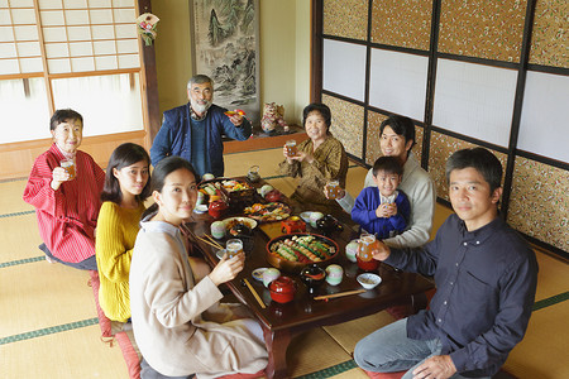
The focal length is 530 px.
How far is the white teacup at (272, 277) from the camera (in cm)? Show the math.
Endpoints: (263, 284), (278, 269)
Physical span ≈ 10.1 cm
Span in the image = sqrt((278 - 263)^2 + (284 - 269)^2) = 21 px
Distance = focal length * physical span / span in the image = 530 * 10.1 / 21 = 254.9 cm
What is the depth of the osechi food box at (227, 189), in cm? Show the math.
Endpoints: (198, 189), (255, 189)
Physical span ≈ 39.6 cm
Span in the image = 255 - 198 = 57 px
Distance = focal length * physical span / span in the image = 530 * 39.6 / 57 = 368.2 cm
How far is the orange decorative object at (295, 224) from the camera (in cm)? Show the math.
Endpoints: (281, 224), (306, 224)
Physical span ≈ 14.4 cm
Span in the image = 306 - 281 = 25 px
Distance = focal length * physical span / span in the image = 530 * 14.4 / 25 = 305.3 cm
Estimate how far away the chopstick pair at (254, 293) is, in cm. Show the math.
Endpoints: (243, 278), (265, 308)
Physical span ≈ 17.4 cm
Span in the image = sqrt((265 - 243)^2 + (308 - 278)^2) = 37 px
Distance = focal length * physical span / span in the image = 530 * 17.4 / 37 = 249.2 cm
